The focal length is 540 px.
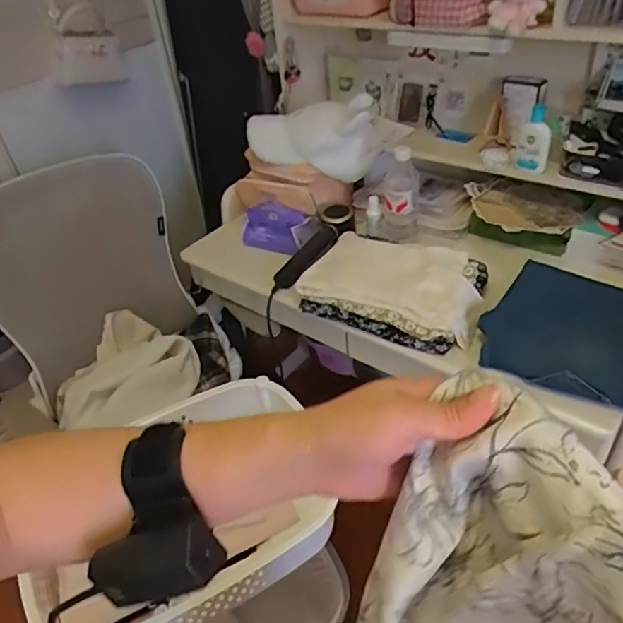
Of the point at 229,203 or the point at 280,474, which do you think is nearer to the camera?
the point at 280,474

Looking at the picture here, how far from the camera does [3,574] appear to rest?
31.9 cm

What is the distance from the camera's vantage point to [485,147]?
1119mm

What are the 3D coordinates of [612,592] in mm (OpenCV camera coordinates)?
(118, 110, 211)

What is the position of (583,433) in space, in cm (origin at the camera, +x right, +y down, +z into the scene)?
(38.5, 17.2, 76.1)

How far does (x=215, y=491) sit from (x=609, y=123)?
0.996 metres

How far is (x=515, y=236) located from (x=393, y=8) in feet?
1.613

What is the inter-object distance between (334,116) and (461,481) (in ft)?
3.176

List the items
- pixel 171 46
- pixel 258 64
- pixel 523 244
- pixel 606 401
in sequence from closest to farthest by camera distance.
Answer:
pixel 606 401, pixel 523 244, pixel 258 64, pixel 171 46

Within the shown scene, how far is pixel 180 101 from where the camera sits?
1599 millimetres

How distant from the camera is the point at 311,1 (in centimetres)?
105.9

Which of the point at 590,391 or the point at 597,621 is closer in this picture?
the point at 597,621

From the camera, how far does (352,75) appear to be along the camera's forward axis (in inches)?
50.17

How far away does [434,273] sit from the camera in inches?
36.75

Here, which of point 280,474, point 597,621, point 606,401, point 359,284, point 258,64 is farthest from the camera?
point 258,64

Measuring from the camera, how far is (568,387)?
0.768m

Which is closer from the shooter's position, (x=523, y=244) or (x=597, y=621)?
(x=597, y=621)

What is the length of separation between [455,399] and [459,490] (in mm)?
47

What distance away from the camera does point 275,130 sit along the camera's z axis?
1165 mm

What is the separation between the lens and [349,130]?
1.102m

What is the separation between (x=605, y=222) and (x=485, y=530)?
3.040 ft

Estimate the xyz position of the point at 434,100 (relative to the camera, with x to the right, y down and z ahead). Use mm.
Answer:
(268, -458, 1169)

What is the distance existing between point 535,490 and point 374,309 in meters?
0.676
